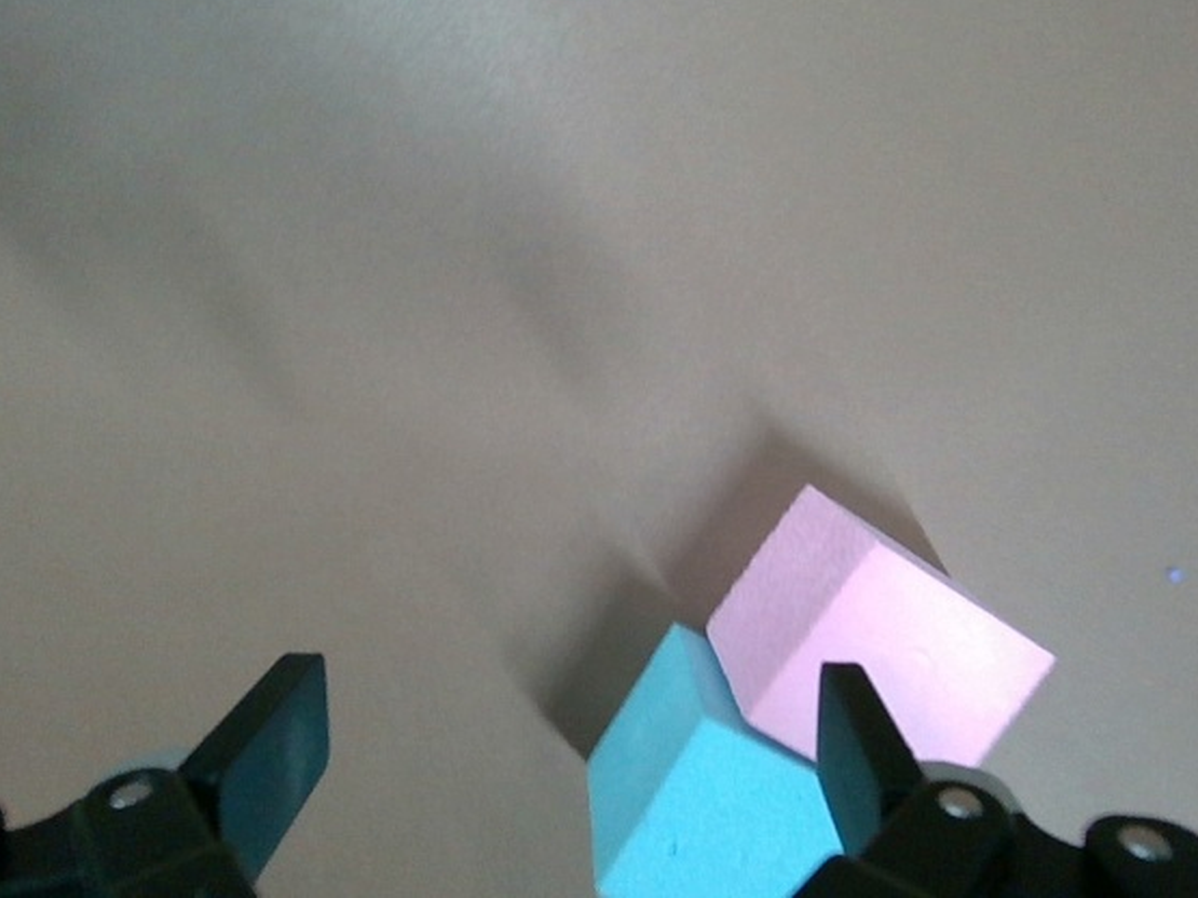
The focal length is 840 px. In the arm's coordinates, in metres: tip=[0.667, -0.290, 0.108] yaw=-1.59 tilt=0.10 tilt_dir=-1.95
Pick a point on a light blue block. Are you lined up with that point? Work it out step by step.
Light blue block: pixel (717, 801)
Where the gripper would land: (564, 539)
Offset right in the image ≈ 0.038 m
Offset up in the image ≈ -0.055 m
Image right, in the arm's axes = (cos(yaw), sin(yaw)) = (cos(-1.59), sin(-1.59)) = (-0.019, -1.000)
Image up, in the arm's axes = (-sin(yaw), cos(yaw)) = (1.000, -0.019)
Move = offset right × image right + offset up × image up = 0.038 × (-0.019, -1.000) + (-0.055) × (1.000, -0.019) = (-0.056, -0.037) m
Target = tip + move = (0.667, -0.290) + (-0.056, -0.037) = (0.611, -0.327) m
Length of the move = √((-0.056)² + (-0.037)²) = 0.067 m
Lined up (within 0.02 m)? 0.067 ≥ 0.02, so no
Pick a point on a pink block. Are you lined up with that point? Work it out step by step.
Pink block: pixel (879, 650)
Where the gripper would land: (564, 539)
Offset right in the image ≈ 0.082 m
Offset up in the image ≈ -0.016 m
Image right, in the arm's axes = (cos(yaw), sin(yaw)) = (cos(-1.59), sin(-1.59)) = (-0.019, -1.000)
Image up, in the arm's axes = (-sin(yaw), cos(yaw)) = (1.000, -0.019)
Move = offset right × image right + offset up × image up = 0.082 × (-0.019, -1.000) + (-0.016) × (1.000, -0.019) = (-0.018, -0.082) m
Target = tip + move = (0.667, -0.290) + (-0.018, -0.082) = (0.649, -0.372) m
Length of the move = √((-0.018)² + (-0.082)²) = 0.084 m
Lined up (within 0.02 m)? 0.084 ≥ 0.02, so no
